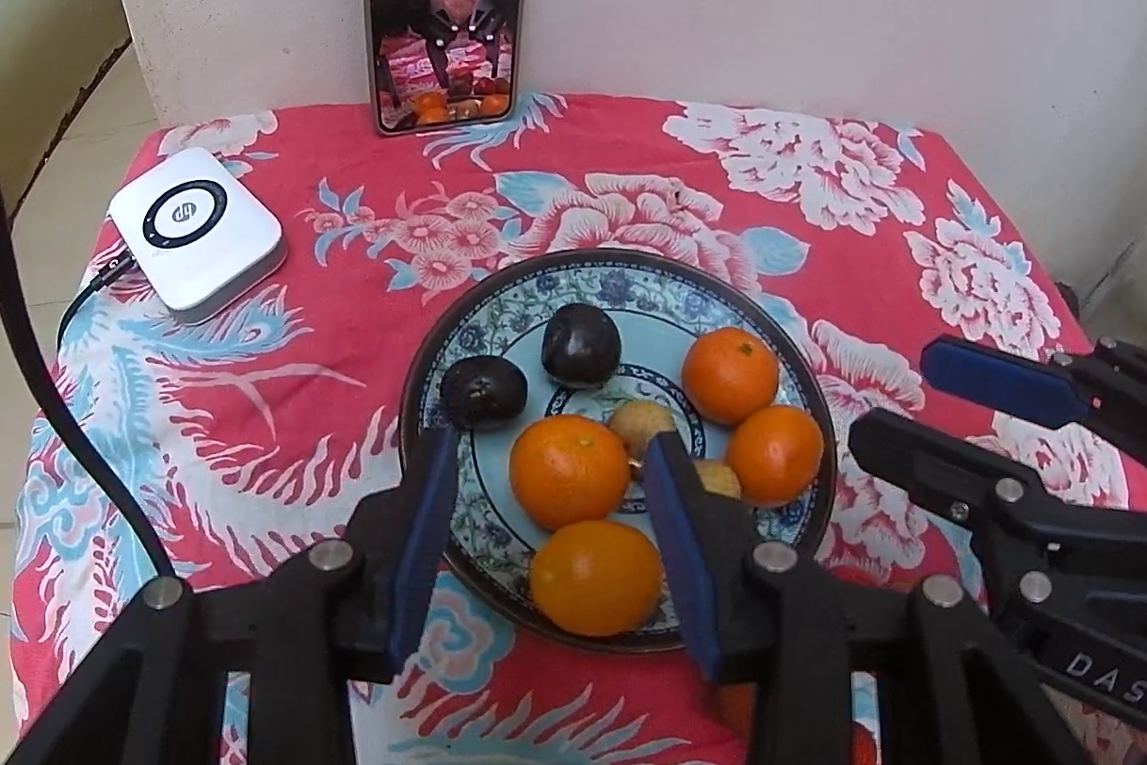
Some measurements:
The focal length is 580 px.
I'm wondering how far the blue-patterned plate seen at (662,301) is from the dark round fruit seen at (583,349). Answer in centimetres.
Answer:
5.3 centimetres
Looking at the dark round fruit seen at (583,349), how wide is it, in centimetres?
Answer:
2.6 centimetres
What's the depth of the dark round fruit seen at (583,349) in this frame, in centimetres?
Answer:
18.8 centimetres
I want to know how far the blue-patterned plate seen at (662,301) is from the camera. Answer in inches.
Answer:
8.9 inches
